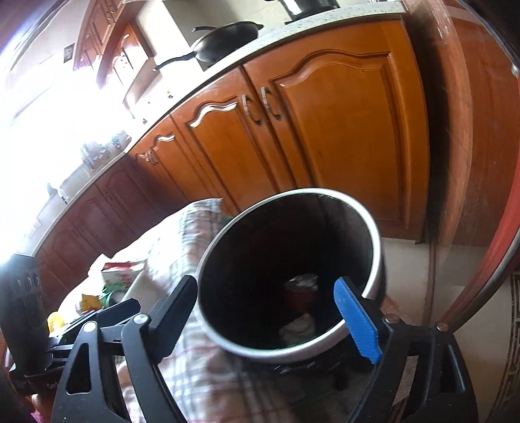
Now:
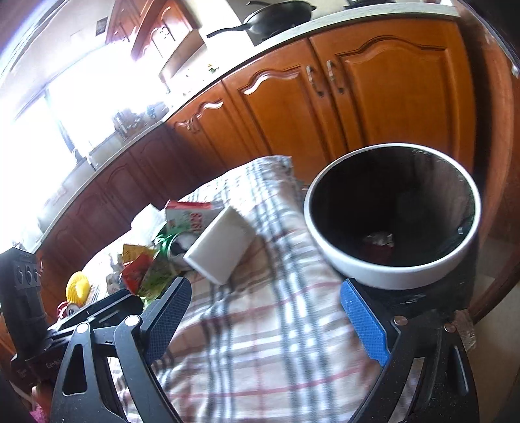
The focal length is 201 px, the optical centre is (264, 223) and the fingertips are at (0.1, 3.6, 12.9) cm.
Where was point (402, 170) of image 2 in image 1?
[313, 217]
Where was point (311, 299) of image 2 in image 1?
[189, 359]
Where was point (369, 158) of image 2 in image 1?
[274, 209]
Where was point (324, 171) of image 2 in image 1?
[225, 229]
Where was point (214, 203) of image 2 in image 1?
[139, 263]
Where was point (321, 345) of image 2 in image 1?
[193, 396]
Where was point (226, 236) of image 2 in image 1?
[141, 298]
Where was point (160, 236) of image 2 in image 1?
[104, 290]
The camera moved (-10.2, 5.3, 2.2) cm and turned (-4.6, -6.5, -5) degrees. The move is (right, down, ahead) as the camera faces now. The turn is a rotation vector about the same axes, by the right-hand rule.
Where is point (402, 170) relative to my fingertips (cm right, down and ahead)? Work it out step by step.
Match in image 1: (313, 217)
Lens distortion: too large to triangulate
Depth ≈ 23.2 cm
Right of the camera ≈ 19.9 cm
Down from the camera ≈ -7.6 cm
Offset = (right, down, depth) - fingertips = (19.9, -7.6, 23.2) - (0.1, 3.6, 12.9) = (19.8, -11.2, 10.3) cm
Between the fingers? no
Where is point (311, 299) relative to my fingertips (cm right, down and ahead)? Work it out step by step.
Match in image 1: (189, 359)
Lens distortion: too large to triangulate
Depth ≈ 14.7 cm
Right of the camera ≈ 3.7 cm
Down from the camera ≈ 6.0 cm
Offset = (right, down, depth) - fingertips = (3.7, 6.0, 14.7) - (0.1, 3.6, 12.9) = (3.6, 2.4, 1.8) cm
Between the fingers? no
